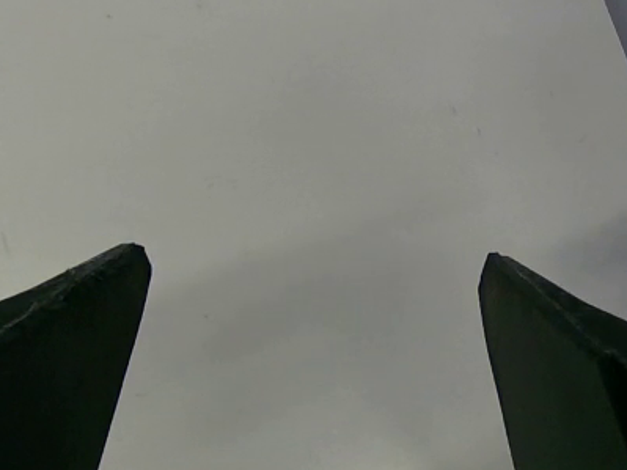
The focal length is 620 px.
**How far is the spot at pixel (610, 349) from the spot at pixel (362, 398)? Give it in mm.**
Around 484 mm.

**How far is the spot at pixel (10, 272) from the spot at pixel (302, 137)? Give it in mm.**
Around 264 mm.

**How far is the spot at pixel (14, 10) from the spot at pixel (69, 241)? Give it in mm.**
Around 191 mm.

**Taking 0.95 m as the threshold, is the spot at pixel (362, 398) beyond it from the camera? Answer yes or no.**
No.

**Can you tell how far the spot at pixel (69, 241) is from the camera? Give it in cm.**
Around 48.0 cm.

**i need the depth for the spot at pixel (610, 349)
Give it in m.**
Around 0.085 m.

